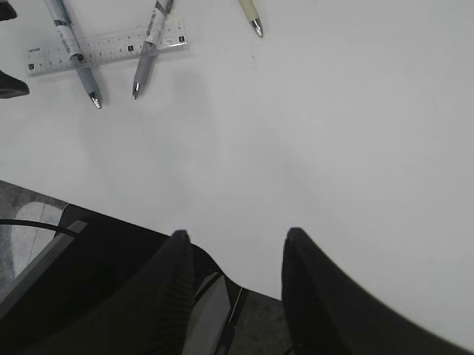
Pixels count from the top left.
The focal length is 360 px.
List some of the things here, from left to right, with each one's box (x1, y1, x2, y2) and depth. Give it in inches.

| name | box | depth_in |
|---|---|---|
| clear plastic ruler | [24, 19, 189, 77] | 14.2 |
| gray and white pen | [44, 0, 101, 109] | 14.0 |
| gray and white pen | [133, 0, 173, 100] | 13.9 |

